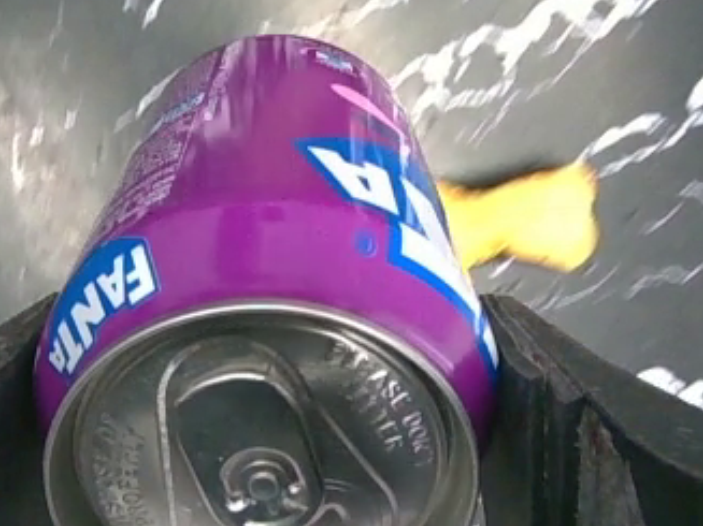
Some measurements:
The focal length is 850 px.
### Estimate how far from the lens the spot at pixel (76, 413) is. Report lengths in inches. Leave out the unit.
3.9

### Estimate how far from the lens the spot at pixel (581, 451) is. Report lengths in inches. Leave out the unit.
3.8

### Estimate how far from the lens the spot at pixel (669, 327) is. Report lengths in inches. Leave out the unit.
13.5

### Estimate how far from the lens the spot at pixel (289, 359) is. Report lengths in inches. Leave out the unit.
3.9

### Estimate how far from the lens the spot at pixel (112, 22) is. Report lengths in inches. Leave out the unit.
11.3

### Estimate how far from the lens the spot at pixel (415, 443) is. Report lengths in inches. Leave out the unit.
4.2

